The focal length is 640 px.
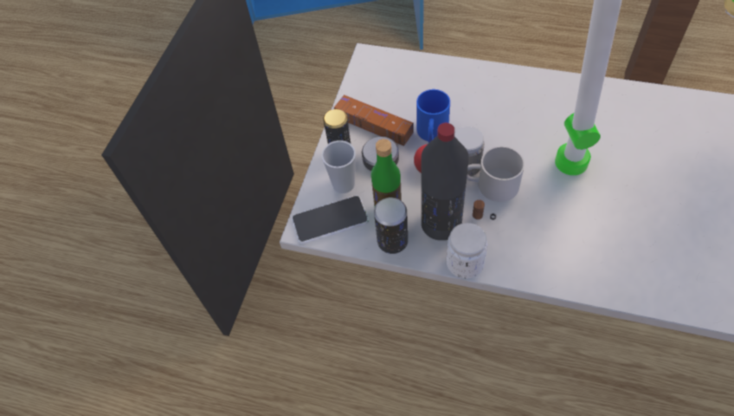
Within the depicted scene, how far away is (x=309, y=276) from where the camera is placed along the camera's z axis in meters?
2.105

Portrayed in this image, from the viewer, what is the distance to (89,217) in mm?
2300

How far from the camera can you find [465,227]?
1245 mm

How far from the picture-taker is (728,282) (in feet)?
4.114

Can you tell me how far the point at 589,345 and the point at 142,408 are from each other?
1.352 m

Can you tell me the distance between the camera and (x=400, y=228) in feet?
4.130

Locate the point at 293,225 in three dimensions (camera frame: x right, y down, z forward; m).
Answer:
(-0.159, 0.039, 1.388)

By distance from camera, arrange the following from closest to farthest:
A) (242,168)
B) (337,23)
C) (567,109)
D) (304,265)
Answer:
(567,109) < (242,168) < (304,265) < (337,23)

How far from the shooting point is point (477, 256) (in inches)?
48.35

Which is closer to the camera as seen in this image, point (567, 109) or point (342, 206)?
point (342, 206)

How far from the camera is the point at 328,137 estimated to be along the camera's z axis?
1.409 meters

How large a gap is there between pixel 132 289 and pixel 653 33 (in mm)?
1957

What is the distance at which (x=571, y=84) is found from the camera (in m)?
1.564

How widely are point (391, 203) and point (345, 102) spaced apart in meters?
0.376

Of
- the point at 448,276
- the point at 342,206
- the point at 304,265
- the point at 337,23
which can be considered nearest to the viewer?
the point at 448,276

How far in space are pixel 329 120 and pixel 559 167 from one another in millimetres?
520

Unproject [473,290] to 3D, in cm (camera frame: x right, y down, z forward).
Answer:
(33.9, 26.4, 203.7)

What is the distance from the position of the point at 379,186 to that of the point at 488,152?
10.53 inches

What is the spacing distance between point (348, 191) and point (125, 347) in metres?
1.042

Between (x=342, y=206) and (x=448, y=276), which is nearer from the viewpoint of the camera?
(x=448, y=276)

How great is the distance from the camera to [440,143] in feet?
3.703

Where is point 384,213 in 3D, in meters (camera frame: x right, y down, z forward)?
(0.035, 0.011, 1.252)

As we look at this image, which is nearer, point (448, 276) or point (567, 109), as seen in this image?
point (448, 276)
